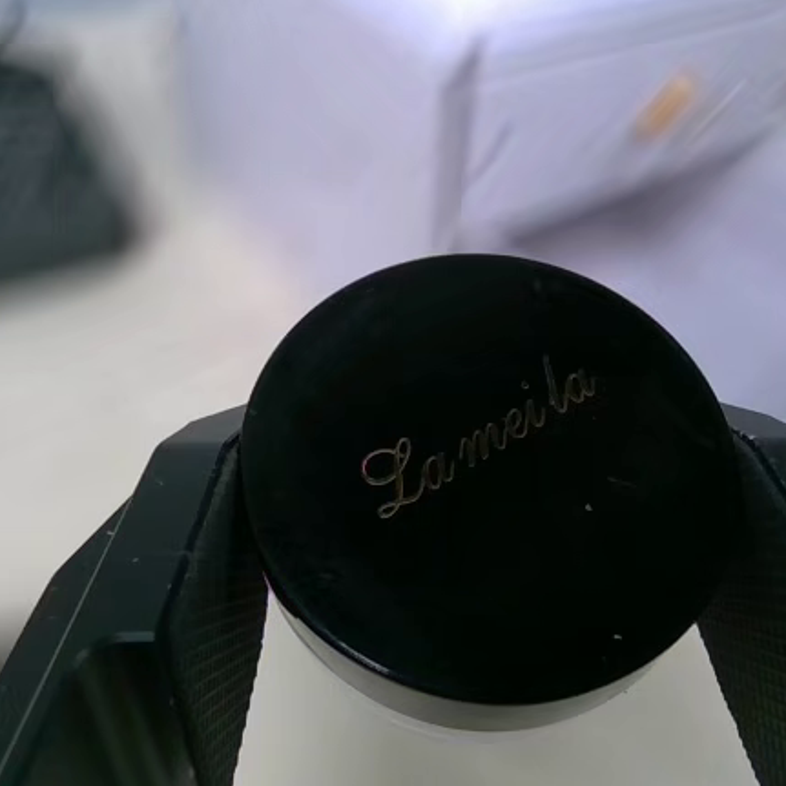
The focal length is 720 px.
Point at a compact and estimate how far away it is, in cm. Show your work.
Pixel: (489, 482)
Edges: (310, 312), (655, 657)
Size in the image = √((655 - 310)² + (657 - 312)²) = 488 px
True size ≈ 4.9 cm
Depth = focal length × true size / size in the image = 720 × 4.9 / 488 = 7.2 cm
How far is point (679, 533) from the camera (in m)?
0.071
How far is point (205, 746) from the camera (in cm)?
6.3
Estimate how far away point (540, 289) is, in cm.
8.2
